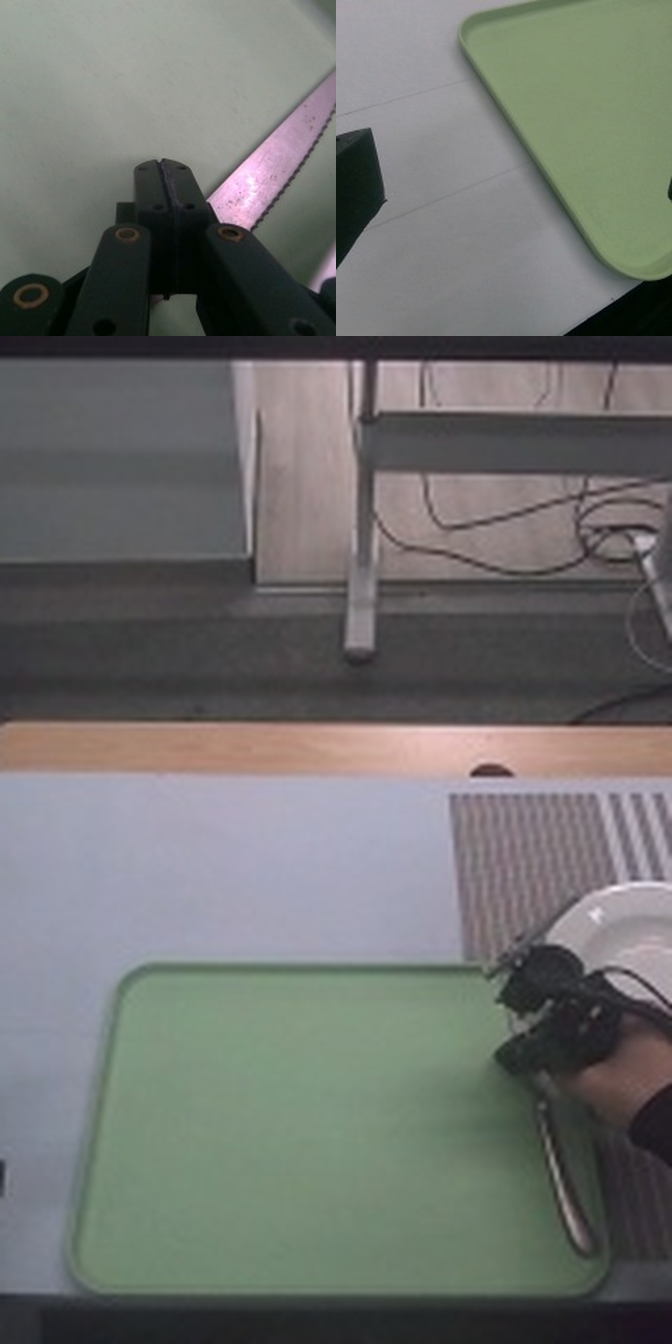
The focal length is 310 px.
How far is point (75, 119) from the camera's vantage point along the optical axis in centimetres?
11.0

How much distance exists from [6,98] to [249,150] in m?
0.092

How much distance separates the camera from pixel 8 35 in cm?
11.0

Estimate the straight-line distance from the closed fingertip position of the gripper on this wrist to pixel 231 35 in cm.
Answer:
6.1

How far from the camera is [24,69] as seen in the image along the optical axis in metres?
0.110

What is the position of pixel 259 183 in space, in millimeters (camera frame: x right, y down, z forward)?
(32, 6, 111)

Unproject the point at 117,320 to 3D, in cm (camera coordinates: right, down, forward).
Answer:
(-0.8, 2.4, 4.8)

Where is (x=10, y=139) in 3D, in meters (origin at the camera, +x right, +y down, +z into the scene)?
(-0.059, -0.011, 0.108)

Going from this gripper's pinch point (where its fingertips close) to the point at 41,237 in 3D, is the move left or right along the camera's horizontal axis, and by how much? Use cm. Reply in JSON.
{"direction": "left", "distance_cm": 4.2}

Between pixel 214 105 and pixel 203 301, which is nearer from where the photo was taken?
pixel 203 301

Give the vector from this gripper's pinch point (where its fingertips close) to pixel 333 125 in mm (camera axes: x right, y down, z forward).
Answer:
(62, -21, 1)

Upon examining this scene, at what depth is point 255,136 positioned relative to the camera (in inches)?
4.40

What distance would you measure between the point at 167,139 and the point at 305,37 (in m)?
0.061

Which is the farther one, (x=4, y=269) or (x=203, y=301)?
(x=4, y=269)

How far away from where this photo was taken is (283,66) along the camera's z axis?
0.114m

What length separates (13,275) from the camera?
10.6 cm

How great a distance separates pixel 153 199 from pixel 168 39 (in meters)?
0.065

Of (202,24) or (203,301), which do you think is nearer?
(203,301)

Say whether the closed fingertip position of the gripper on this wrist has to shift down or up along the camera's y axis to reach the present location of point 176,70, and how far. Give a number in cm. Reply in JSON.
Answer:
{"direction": "up", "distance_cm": 4.2}

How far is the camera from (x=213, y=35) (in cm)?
11.3

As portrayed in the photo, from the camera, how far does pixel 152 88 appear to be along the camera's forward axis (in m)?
0.111

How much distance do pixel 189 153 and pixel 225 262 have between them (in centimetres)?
5.3

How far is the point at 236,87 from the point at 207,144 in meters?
0.023

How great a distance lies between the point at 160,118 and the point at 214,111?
2.0 cm

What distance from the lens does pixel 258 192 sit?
111 mm
